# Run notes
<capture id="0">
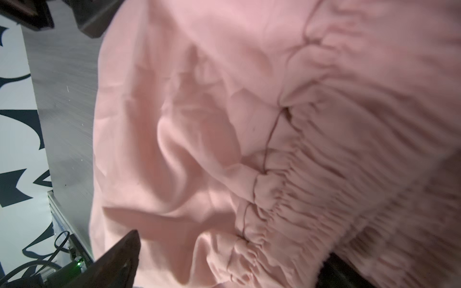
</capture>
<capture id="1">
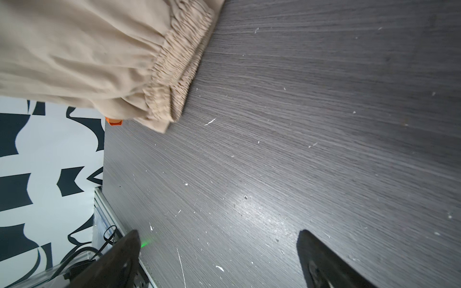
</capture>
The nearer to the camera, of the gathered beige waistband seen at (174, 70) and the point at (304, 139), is the point at (304, 139).
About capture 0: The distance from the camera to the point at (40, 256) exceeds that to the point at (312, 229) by 0.493 metres.
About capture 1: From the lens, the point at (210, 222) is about 0.257 metres away.
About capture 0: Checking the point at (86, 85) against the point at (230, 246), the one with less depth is the point at (230, 246).
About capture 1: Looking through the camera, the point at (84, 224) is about 0.628 metres away.
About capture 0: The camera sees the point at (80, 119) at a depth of 0.265 metres.
